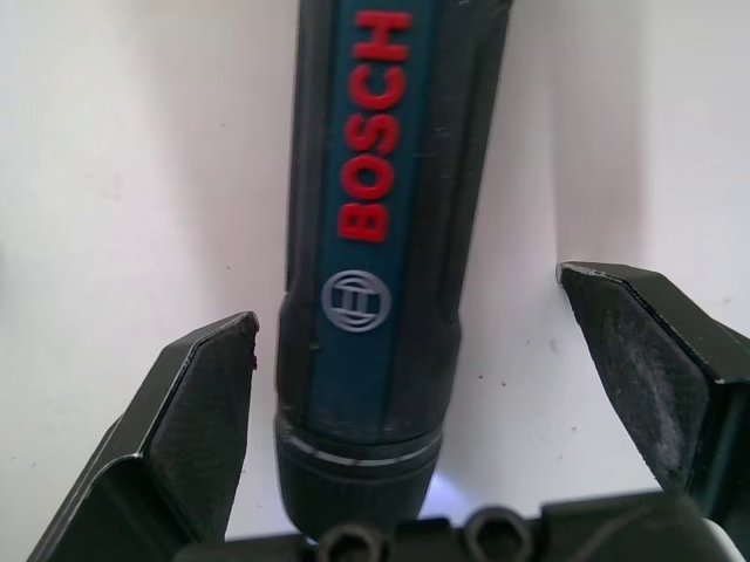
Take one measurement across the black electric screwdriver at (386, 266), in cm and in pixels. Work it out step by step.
Actual size: about 3.1 cm
Edges: (287, 260), (462, 272)
Size in pixels = sqrt((462 - 287)^2 + (272 - 260)^2) = 175 px
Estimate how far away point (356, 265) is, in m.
0.075
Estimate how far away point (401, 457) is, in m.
0.089
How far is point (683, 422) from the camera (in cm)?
6.5
